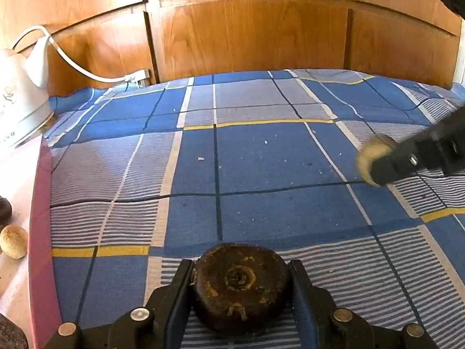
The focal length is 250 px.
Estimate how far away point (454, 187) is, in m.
0.167
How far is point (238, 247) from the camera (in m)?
0.110
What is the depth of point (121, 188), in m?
0.179
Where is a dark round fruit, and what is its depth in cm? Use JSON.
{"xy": [240, 284], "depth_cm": 9.6}
